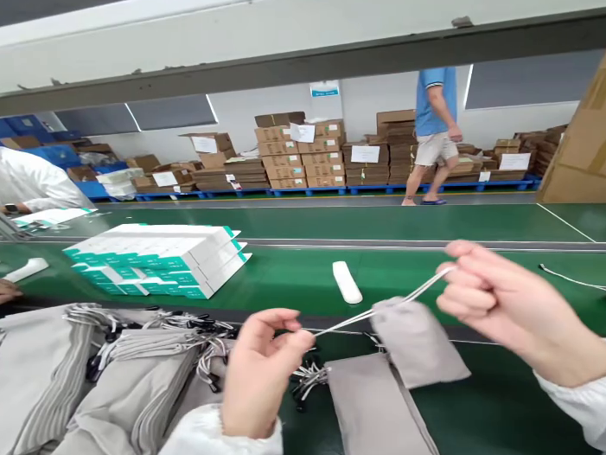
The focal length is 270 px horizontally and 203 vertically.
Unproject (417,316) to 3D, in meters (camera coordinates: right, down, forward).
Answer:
(0.102, 0.105, 0.220)

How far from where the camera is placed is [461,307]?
0.655ft

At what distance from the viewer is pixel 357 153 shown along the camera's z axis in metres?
3.287

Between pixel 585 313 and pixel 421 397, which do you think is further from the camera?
pixel 585 313

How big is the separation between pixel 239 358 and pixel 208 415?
0.194 ft

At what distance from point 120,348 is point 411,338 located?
336 mm

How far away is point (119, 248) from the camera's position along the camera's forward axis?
0.627 m

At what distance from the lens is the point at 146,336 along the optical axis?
334mm

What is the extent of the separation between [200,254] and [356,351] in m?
0.389

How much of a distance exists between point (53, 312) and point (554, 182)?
1684 millimetres

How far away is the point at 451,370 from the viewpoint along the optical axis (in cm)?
25.0

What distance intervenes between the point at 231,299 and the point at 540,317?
1.973ft

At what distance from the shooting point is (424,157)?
2388 mm

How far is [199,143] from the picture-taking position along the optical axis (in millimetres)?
4160

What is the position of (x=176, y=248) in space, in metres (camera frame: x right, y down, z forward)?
(-0.246, 0.060, 0.574)

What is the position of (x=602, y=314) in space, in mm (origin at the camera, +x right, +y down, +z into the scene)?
(558, 208, 412)

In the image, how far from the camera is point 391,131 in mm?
3327

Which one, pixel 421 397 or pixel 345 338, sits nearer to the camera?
pixel 421 397

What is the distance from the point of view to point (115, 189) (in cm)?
468.5

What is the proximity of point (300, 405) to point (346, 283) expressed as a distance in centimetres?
30.7
